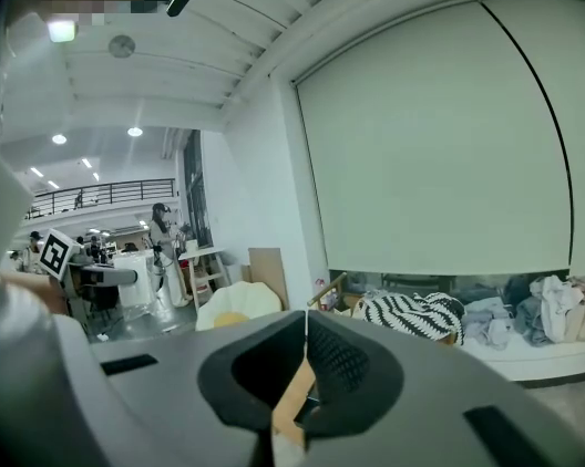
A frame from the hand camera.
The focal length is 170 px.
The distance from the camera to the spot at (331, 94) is 111 cm.
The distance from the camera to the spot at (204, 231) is 449 cm.
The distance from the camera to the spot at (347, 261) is 130 cm.
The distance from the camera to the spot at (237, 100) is 159 cm.
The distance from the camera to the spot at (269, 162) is 149 cm.
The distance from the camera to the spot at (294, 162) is 130 cm.
